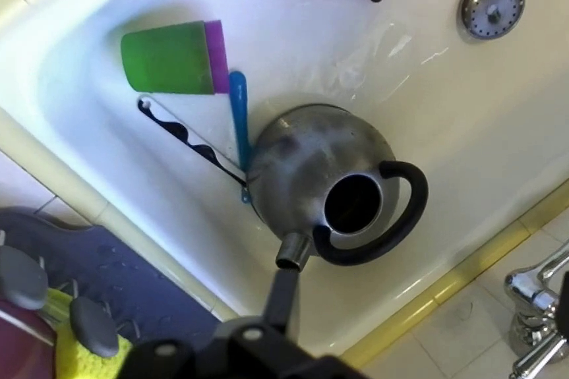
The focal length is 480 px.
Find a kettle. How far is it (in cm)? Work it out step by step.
Pixel: (325, 171)
Edges: (258, 215), (395, 158)
Size in the image = √((395 - 258)² + (215 - 158)²) = 148 px
Physical size ≈ 18.2 cm
Distance = focal length · physical size / size in the image = 480 · 18.2 / 148 = 59.0 cm
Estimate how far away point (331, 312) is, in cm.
65.5
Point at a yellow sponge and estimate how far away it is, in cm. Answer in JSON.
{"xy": [85, 372], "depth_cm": 30.4}
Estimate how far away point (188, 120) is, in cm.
57.7
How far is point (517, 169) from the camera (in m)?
0.652
